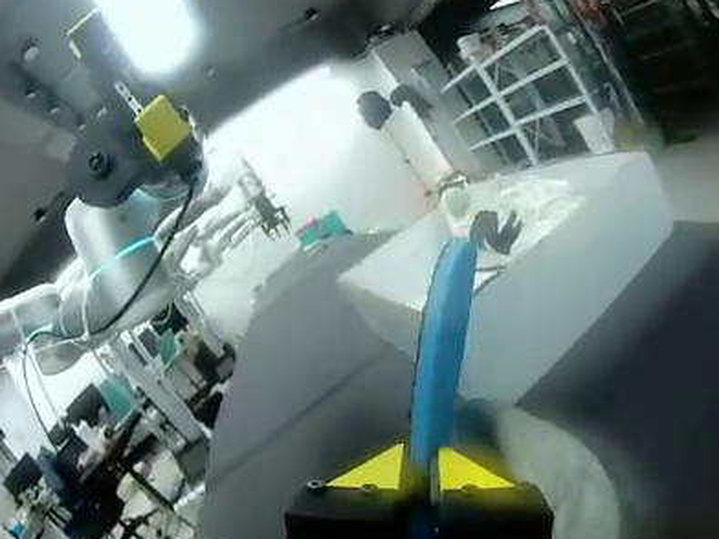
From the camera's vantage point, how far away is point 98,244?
37.6cm

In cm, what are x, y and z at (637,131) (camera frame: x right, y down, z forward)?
(221.4, -122.3, 244.7)

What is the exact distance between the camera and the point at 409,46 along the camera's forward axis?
4.644 metres

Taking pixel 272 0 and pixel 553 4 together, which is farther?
pixel 272 0

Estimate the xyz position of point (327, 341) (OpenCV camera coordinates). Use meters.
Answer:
(-0.062, 0.135, 0.724)

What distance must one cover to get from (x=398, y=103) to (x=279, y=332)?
13.855 ft

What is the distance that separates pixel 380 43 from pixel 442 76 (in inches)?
37.79

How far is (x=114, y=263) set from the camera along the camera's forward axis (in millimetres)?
382

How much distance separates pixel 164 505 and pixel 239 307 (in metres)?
2.783

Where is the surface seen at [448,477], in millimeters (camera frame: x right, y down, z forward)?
(21, 51, 84)

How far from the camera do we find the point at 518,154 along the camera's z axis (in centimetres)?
448.2

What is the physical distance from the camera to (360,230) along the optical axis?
4.714m

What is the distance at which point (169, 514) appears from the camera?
2.192 metres

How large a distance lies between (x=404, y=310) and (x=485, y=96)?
473.4cm

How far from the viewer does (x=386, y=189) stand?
15.590 feet

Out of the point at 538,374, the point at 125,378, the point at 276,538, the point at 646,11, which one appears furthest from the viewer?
the point at 646,11

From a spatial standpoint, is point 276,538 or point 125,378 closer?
point 276,538

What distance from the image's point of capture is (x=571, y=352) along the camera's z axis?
0.914ft

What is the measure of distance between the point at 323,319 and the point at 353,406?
45.3 centimetres

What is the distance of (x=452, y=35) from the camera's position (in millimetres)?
4669

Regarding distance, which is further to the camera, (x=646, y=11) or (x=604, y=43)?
(x=646, y=11)

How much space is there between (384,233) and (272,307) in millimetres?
589

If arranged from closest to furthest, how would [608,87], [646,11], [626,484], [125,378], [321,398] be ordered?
[626,484]
[321,398]
[125,378]
[608,87]
[646,11]
